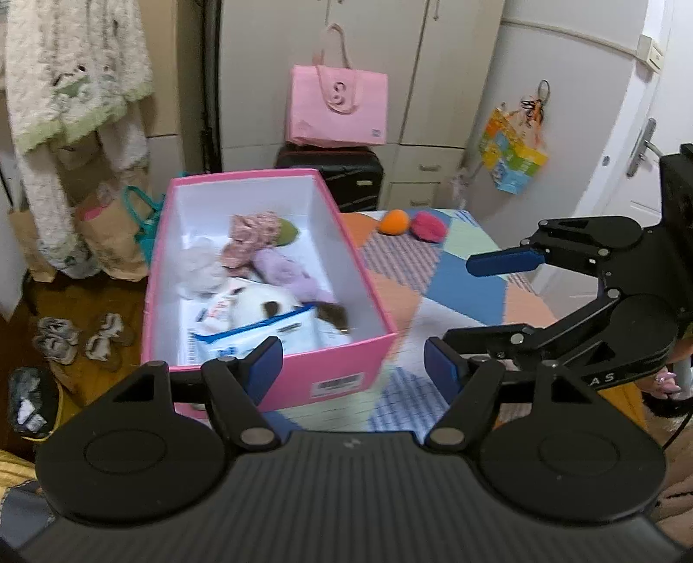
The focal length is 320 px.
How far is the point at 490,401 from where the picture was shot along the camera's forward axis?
0.07 meters

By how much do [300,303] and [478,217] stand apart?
3.875 feet

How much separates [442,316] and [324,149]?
80.0 centimetres

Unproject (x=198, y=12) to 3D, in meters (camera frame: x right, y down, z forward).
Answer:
(-0.576, -0.967, 0.834)

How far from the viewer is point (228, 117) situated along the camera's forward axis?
961 mm

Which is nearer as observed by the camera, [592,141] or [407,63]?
[592,141]

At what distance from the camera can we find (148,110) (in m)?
0.92

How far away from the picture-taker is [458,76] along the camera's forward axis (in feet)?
3.51

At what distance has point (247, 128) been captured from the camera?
101.3cm

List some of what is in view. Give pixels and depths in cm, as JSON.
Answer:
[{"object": "pink ball", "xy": [428, 227], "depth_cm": 51.5}, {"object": "patchwork table cover", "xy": [468, 298], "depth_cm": 45.4}, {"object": "pink paper bag", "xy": [337, 108], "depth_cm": 94.3}, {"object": "purple plush", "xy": [282, 273], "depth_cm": 35.1}, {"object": "orange ball", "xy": [394, 221], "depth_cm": 52.1}, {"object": "pink box", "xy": [346, 368], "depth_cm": 27.0}]

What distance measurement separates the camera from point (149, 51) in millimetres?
762

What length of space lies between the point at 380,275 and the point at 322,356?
0.24 metres

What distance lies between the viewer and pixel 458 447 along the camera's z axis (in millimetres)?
55

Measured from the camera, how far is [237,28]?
0.76 metres

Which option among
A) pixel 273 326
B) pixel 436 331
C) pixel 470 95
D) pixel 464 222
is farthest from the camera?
pixel 470 95

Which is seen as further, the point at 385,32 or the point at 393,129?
the point at 393,129

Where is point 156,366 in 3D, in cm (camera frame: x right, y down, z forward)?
(-6.1, 3.1, 8.5)

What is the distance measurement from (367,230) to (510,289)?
259mm
